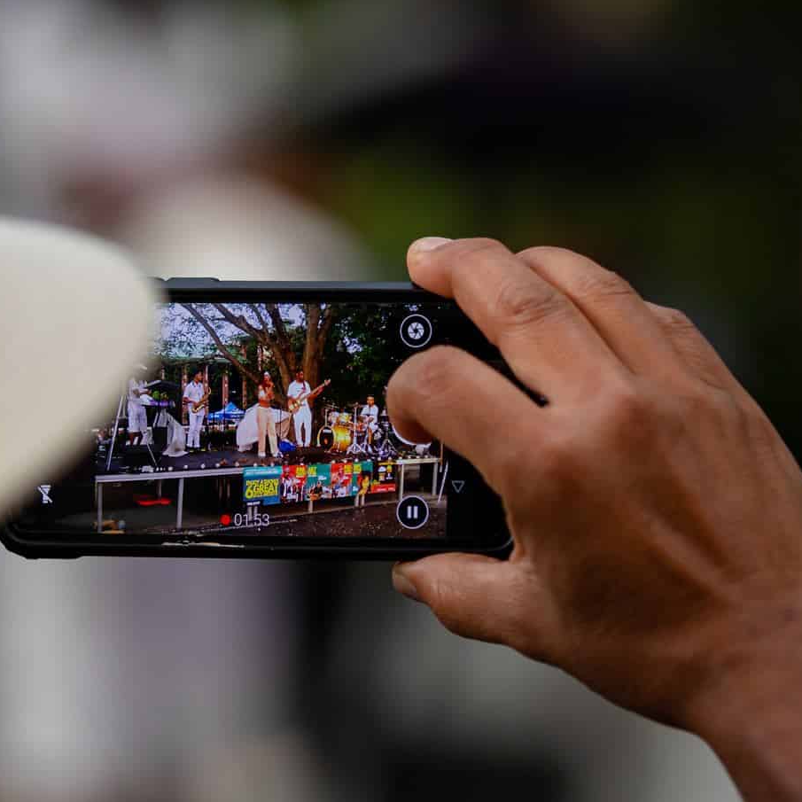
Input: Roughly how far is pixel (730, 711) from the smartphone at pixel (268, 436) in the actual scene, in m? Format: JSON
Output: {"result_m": 0.156}
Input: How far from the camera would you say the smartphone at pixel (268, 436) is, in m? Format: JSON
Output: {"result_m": 0.865}
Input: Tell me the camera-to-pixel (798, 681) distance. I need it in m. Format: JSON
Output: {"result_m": 0.787}
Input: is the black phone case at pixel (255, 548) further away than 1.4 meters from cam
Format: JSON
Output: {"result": false}
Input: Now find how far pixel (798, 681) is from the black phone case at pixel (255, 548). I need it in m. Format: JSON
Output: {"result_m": 0.161}
